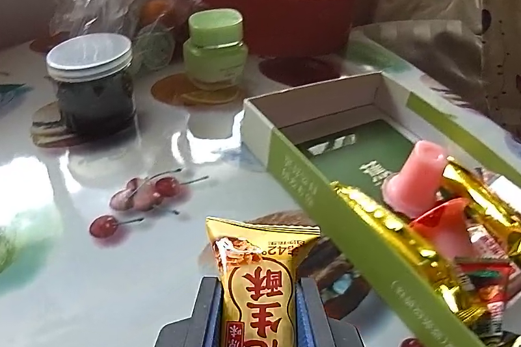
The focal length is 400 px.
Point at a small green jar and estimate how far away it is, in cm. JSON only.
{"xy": [215, 50], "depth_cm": 33.9}
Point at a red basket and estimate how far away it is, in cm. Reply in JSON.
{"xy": [298, 8], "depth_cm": 39.2}
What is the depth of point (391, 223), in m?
0.213
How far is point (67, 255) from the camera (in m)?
0.217
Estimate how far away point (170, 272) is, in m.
0.217
